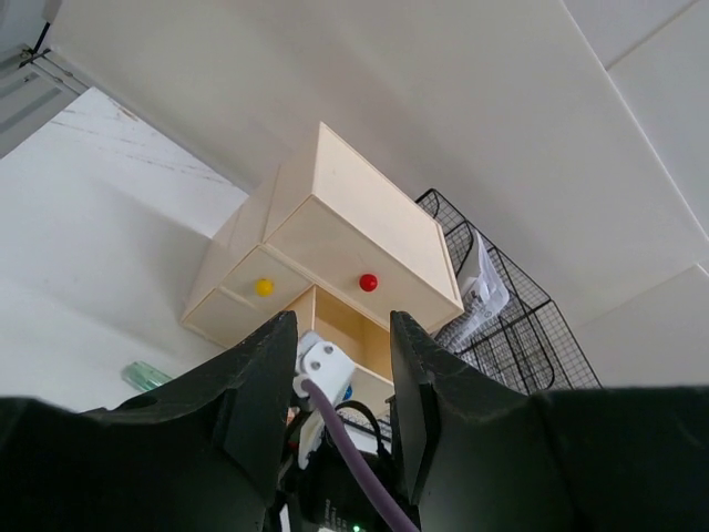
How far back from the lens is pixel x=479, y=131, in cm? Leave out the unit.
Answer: 73.3
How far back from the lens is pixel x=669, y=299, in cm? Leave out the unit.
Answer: 94.0
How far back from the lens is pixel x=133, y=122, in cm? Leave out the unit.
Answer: 65.2
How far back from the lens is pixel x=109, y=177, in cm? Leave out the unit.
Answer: 55.3
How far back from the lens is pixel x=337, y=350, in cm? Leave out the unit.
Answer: 29.9
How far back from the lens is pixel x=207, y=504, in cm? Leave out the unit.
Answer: 6.9
